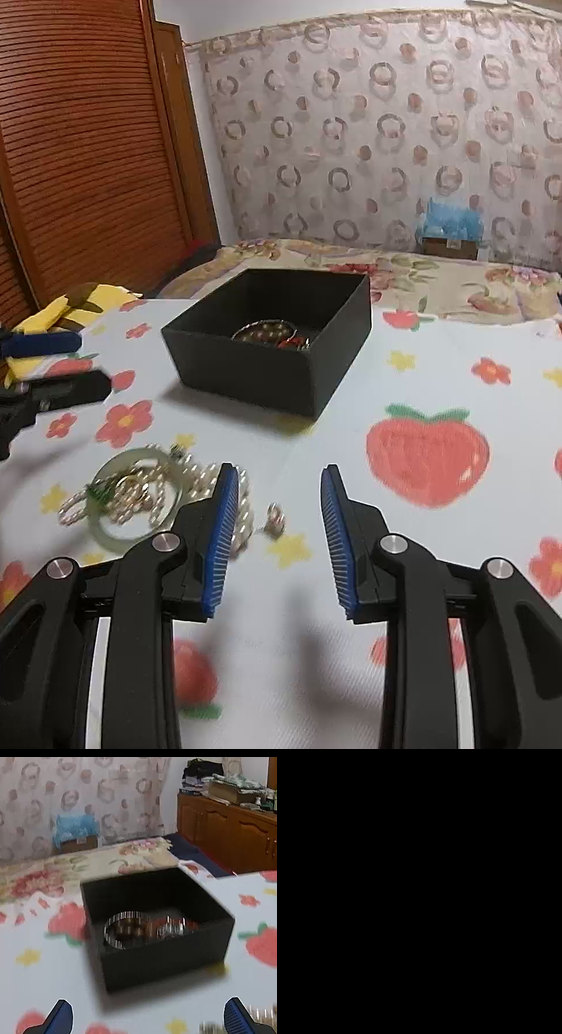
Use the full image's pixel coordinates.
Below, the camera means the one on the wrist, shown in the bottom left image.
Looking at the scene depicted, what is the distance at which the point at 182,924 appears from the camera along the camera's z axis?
0.875 ft

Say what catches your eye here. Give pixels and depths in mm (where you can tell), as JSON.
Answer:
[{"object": "dark bead bracelet", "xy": [128, 930]}, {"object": "black box", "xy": [169, 955], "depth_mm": 203}]

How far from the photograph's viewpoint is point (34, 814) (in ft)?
5.89

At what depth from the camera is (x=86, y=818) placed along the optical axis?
196.5cm

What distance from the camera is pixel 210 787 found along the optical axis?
177.7cm

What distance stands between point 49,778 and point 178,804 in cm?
122.2

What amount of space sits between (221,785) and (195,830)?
56.8 centimetres

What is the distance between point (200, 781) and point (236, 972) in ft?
6.88

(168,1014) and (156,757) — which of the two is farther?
(156,757)

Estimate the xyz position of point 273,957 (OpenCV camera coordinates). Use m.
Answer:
(0.157, 0.066, 0.240)

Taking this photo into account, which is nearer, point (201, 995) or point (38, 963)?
point (201, 995)

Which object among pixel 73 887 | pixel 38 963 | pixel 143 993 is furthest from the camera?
pixel 73 887

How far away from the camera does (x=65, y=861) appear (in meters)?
1.25

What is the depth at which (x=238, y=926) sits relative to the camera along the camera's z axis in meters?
0.29

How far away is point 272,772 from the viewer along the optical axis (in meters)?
1.58

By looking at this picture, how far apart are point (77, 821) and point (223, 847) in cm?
120.7

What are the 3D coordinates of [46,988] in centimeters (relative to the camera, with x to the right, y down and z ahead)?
(-9.3, 8.9, 21.4)

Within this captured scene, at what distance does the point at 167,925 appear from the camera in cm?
27.2
